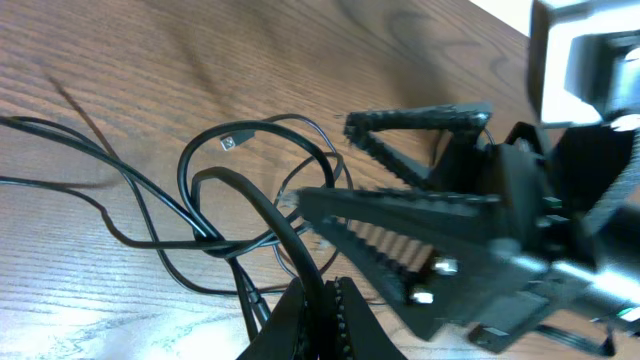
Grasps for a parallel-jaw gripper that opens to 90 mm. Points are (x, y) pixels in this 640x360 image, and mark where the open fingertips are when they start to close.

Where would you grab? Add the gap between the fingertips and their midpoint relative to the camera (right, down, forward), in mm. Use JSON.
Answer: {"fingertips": [[177, 230], [183, 258]], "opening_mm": 31, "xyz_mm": [-150, 69, 344]}

